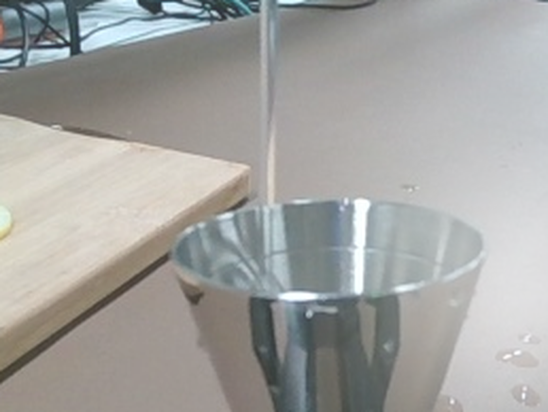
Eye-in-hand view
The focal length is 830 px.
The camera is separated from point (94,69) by 72.9 cm.
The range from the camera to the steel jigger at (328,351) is 10.4 cm.
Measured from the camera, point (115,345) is 33.9 cm away.
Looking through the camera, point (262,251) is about 14.1 cm away.
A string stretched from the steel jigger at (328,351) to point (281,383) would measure 0.8 cm.
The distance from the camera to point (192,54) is 80.8 cm.
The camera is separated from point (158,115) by 62.2 cm.
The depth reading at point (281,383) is 10.8 cm.
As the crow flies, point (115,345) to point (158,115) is 30.8 cm.
